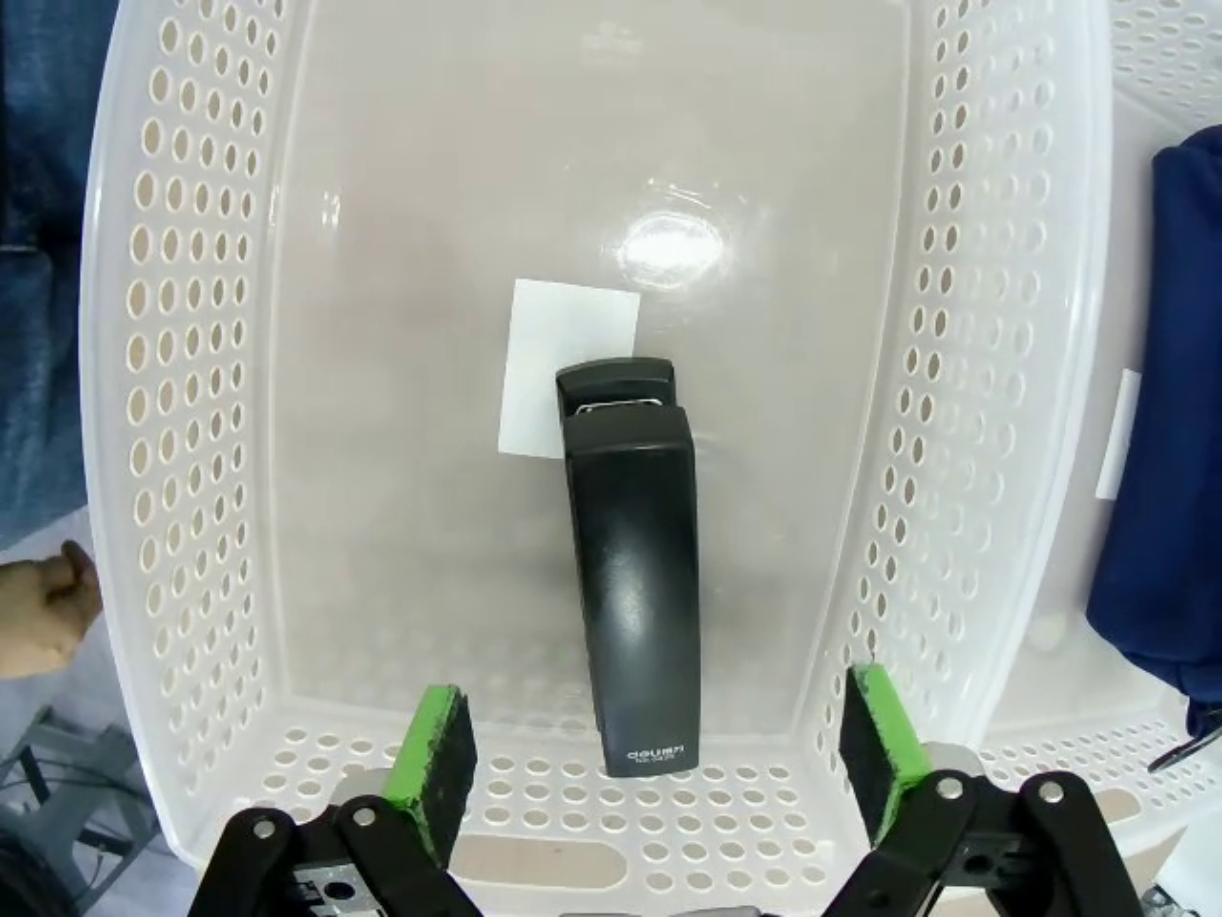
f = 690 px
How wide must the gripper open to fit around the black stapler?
Roughly 27 millimeters
